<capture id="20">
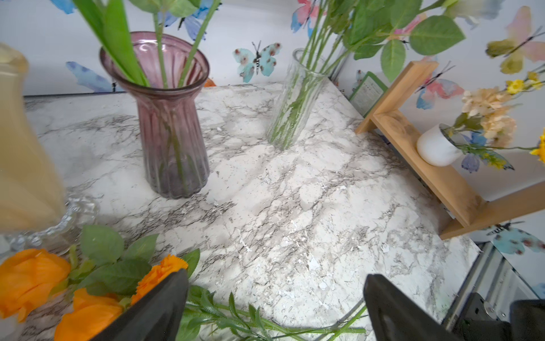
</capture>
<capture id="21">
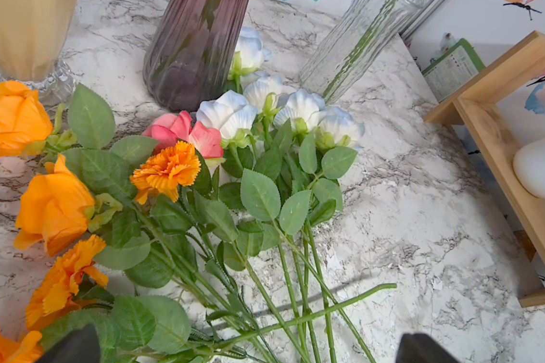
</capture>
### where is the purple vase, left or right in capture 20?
left

